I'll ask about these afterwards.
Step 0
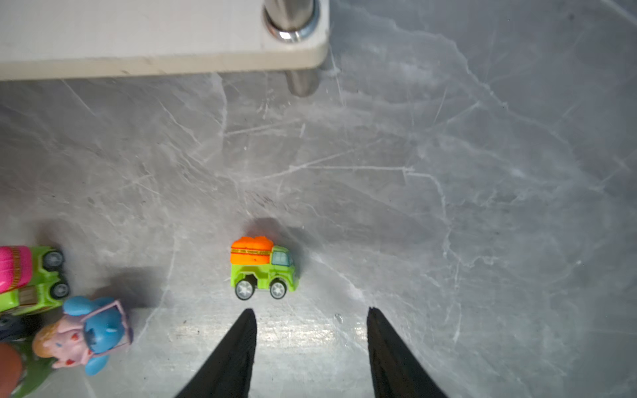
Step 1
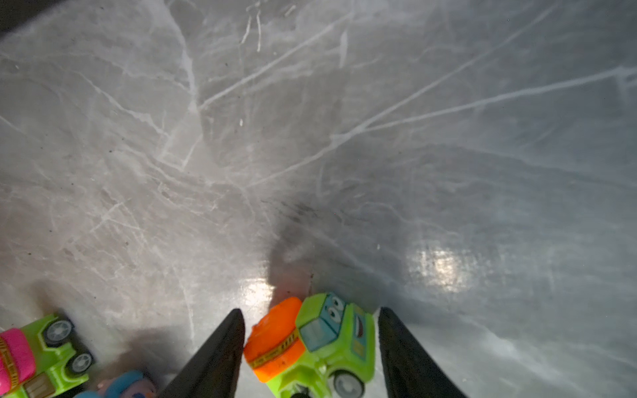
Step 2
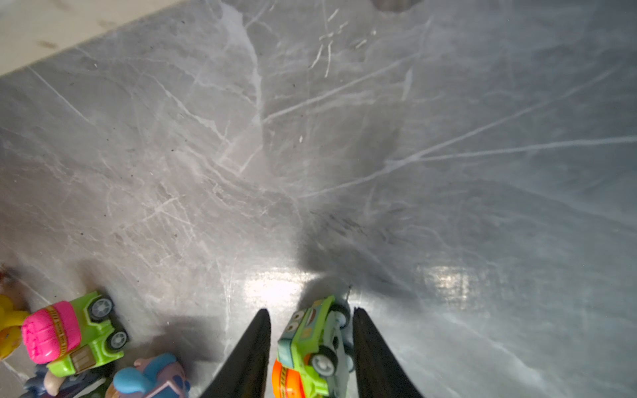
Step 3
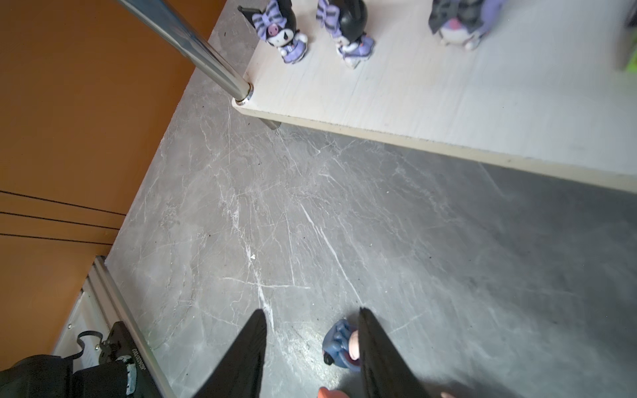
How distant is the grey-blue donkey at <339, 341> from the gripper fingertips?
113 millimeters

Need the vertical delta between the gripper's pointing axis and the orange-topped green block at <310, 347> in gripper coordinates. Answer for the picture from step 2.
4 millimeters down

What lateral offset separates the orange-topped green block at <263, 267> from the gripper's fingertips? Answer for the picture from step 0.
32 millimeters to the left

